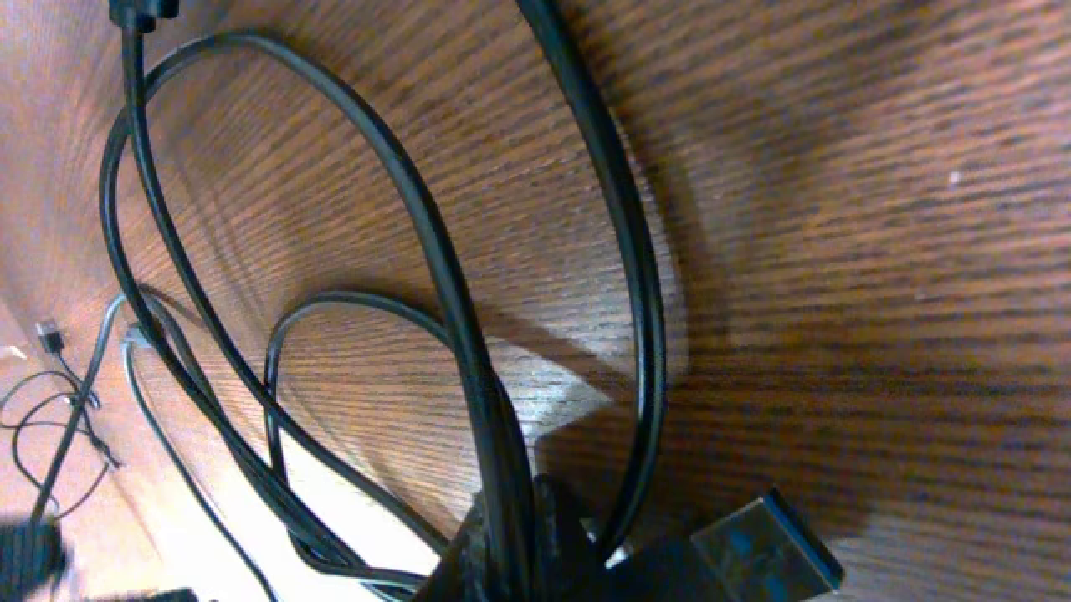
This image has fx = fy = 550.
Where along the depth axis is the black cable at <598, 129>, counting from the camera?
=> 0.058 m.
